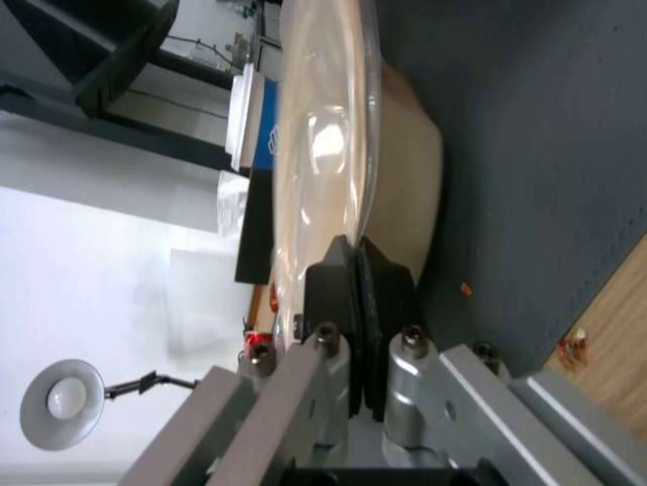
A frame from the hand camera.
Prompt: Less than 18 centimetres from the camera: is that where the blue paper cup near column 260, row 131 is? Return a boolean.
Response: False

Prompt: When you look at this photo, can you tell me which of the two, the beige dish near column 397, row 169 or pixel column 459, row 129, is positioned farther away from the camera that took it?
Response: Pixel column 459, row 129

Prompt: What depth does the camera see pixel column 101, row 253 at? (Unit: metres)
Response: 0.784 metres

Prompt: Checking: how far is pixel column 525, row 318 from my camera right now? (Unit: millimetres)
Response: 130 millimetres

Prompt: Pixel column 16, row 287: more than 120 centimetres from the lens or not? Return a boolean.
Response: False

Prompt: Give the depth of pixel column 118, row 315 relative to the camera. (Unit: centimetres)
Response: 87.7 centimetres

